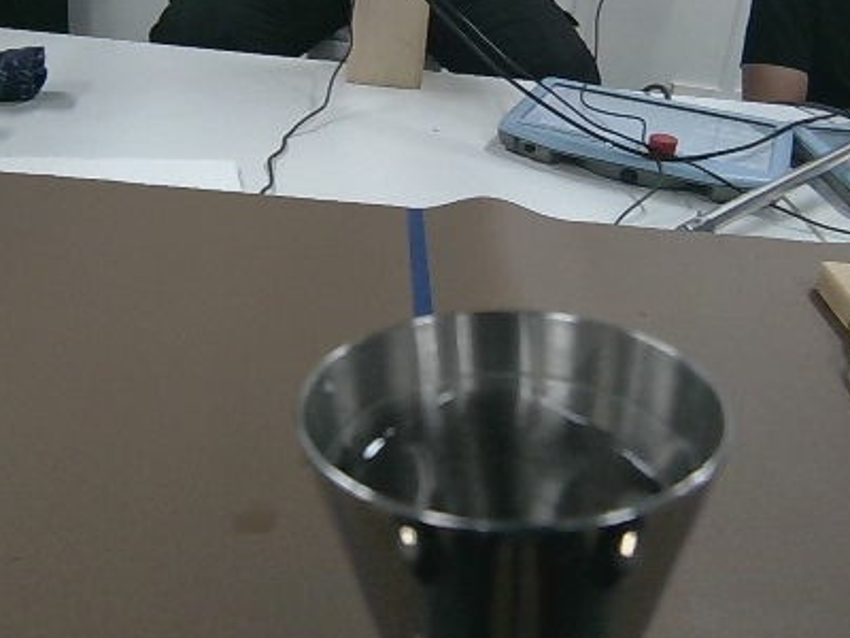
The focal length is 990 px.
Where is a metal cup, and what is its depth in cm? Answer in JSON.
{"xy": [515, 462], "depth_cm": 13.6}
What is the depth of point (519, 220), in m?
0.624
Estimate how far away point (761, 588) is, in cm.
35.5
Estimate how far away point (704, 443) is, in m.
0.115
